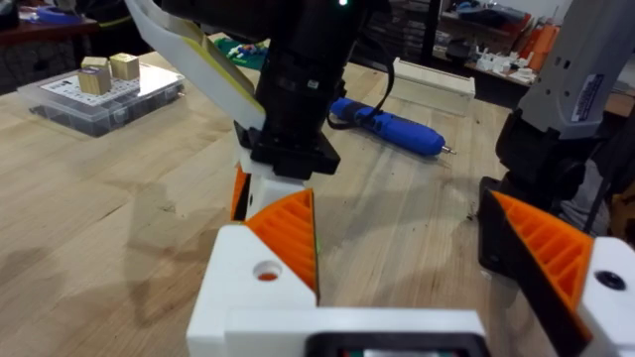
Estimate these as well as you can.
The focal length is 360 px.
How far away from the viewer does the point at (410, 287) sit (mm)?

369 mm

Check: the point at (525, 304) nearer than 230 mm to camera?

No

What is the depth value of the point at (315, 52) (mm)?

246 mm

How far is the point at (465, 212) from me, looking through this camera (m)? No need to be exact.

0.49 m

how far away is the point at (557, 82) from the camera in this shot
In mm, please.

359 mm

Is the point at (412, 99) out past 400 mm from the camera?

Yes

